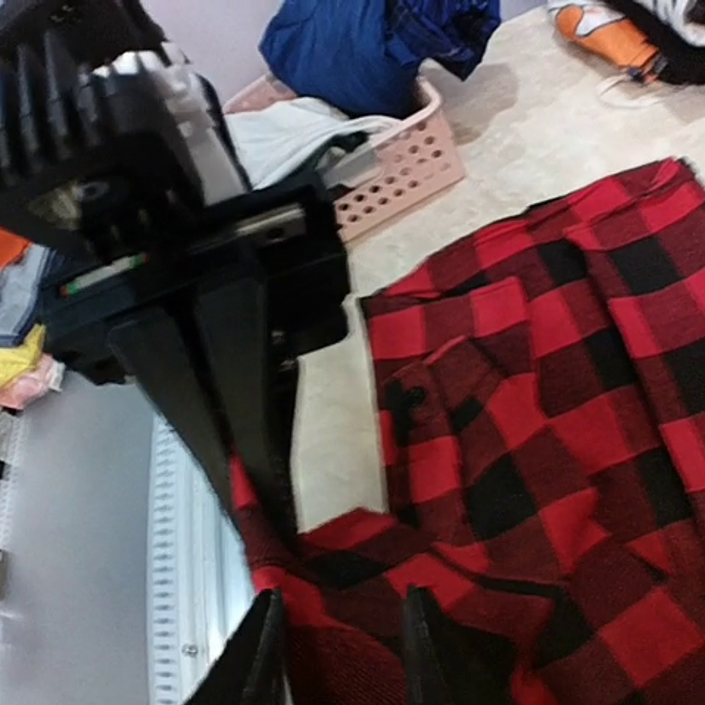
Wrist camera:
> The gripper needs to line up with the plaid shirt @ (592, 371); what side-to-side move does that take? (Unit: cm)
Right by 14.5 centimeters
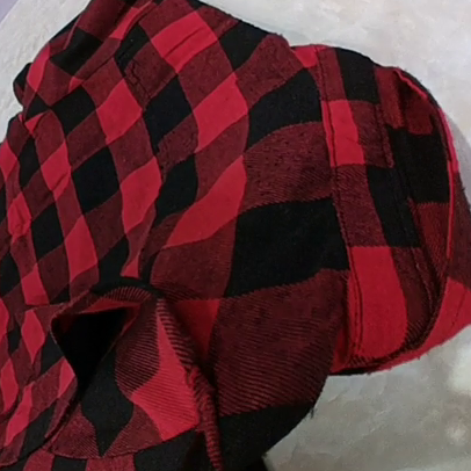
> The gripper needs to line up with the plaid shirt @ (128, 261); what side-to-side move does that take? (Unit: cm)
Left by 6.0 centimeters
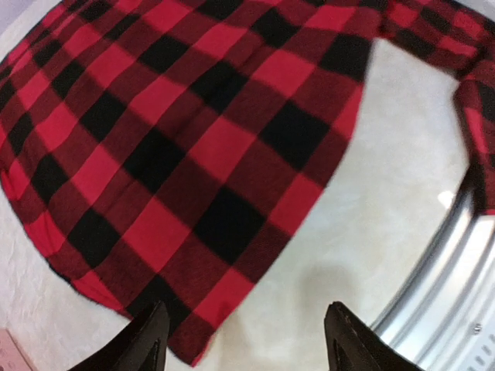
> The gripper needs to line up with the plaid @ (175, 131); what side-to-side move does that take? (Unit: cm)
Left by 5.4 centimeters
